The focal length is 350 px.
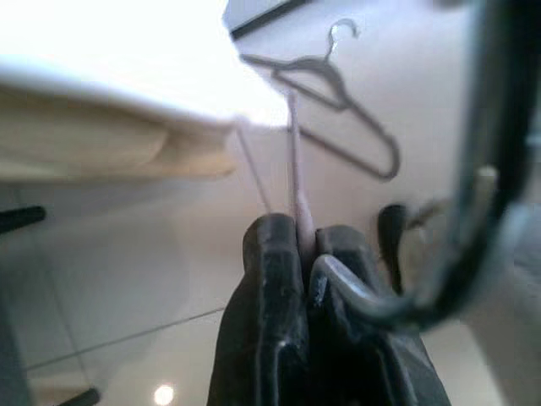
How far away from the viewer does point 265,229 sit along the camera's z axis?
0.088 metres

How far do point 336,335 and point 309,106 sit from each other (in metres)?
0.583

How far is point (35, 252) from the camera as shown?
2.784 feet

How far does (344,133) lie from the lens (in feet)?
1.971

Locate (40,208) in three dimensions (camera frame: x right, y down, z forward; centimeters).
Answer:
(-55.5, 1.5, 81.3)

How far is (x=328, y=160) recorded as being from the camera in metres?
0.612

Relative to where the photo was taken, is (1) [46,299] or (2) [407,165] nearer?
(2) [407,165]

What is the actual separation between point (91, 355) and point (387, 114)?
2.771 feet

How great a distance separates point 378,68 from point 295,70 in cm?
14.0

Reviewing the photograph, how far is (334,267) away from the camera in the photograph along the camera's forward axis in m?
0.069

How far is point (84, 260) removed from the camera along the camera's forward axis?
2.729 ft

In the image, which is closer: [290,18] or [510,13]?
[510,13]

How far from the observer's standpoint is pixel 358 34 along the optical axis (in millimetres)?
568

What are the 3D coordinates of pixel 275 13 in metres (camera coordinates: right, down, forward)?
(0.004, -0.321, 0.584)

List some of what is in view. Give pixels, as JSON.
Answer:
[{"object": "pale hanger", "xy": [296, 182]}]

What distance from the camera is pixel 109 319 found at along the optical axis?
81.4 centimetres

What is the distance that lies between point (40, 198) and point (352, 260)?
0.965 m

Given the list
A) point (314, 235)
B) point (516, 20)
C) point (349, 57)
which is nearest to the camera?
point (314, 235)
